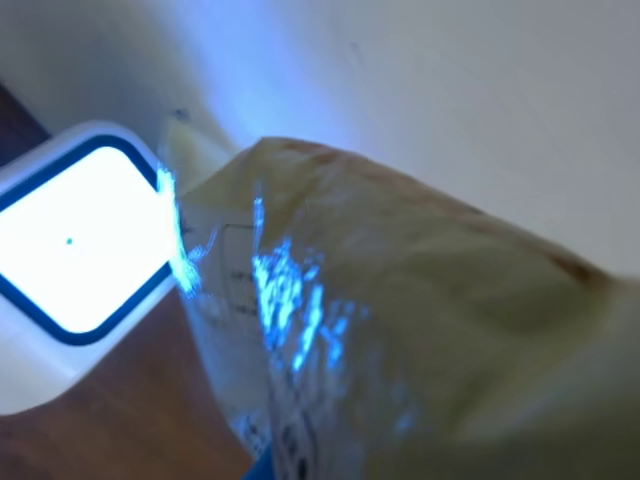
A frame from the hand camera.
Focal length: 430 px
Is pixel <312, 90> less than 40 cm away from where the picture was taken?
Yes.

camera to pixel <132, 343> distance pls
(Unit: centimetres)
30.0 cm.

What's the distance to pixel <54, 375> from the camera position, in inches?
7.8 in.

